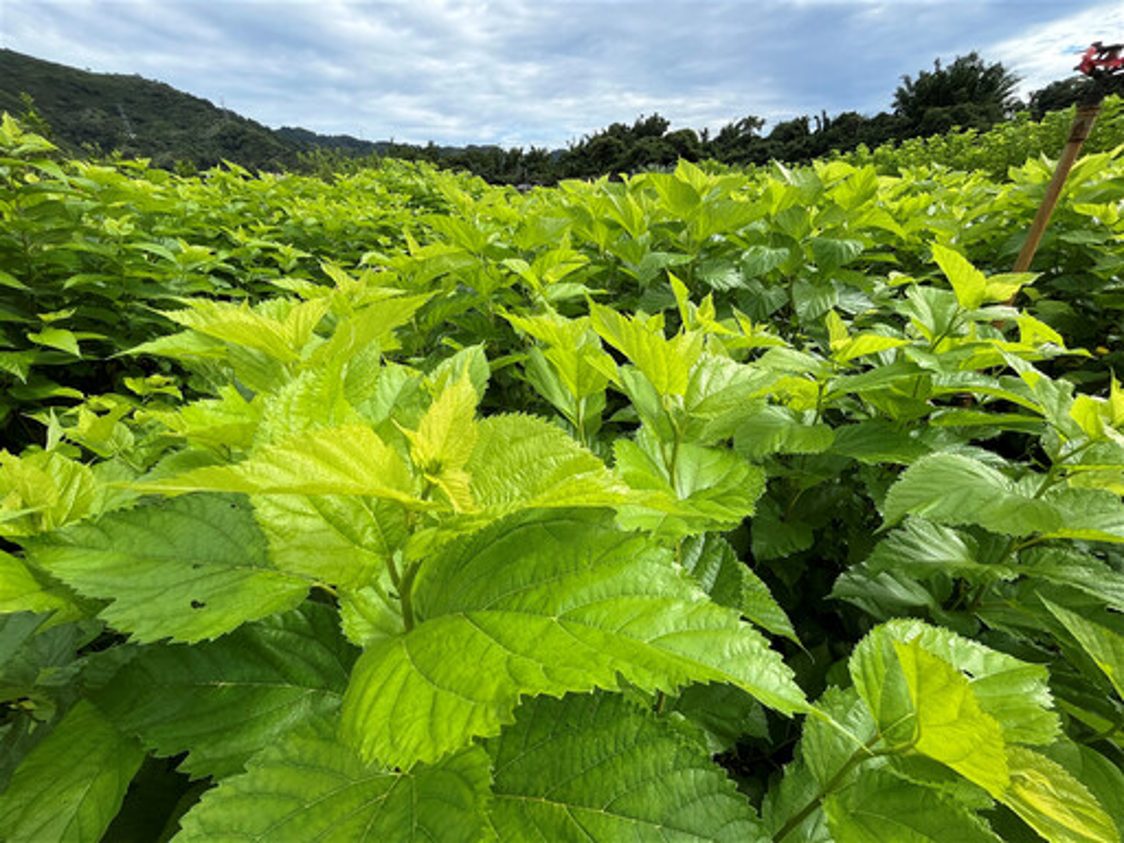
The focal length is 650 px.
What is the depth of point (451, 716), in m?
0.81
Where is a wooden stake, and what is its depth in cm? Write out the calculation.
Location: (1057, 183)
Opposite edges: (1019, 271), (1096, 104)
Size in pixels = √((1096 − 1019)² + (271 − 104)²) = 184 px
Real size ≈ 55.0 cm
Depth = focal length × real size / size in pixels = 650 × 55.0 / 184 = 194.3 cm
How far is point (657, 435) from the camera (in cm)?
141.0
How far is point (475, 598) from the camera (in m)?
0.91
